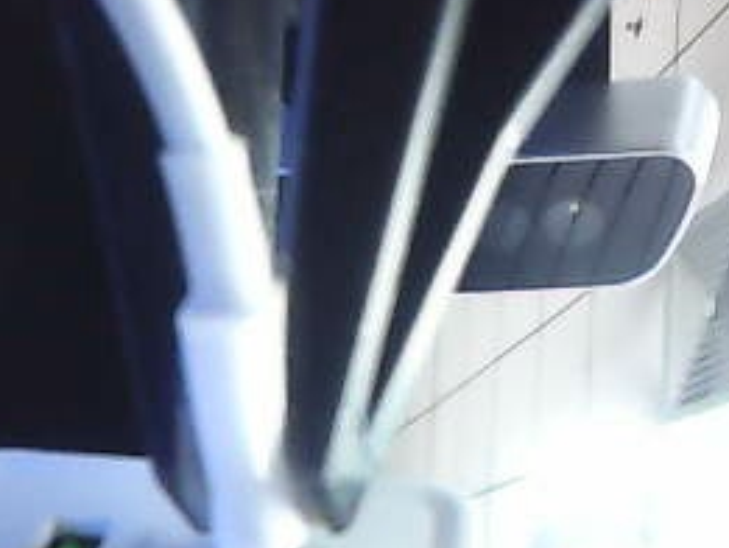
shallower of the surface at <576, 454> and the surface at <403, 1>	The surface at <403, 1>
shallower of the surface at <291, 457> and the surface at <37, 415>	The surface at <291, 457>
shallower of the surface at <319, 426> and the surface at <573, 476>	The surface at <319, 426>
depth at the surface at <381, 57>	88 millimetres
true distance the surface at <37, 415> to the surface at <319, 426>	316 millimetres
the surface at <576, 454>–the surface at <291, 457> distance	4042 millimetres
